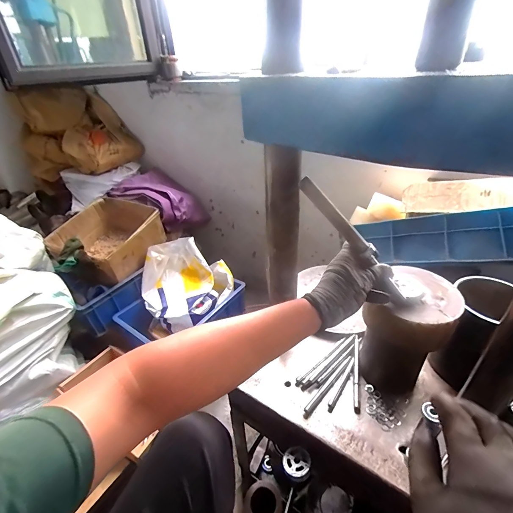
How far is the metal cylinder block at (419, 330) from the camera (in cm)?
56.0
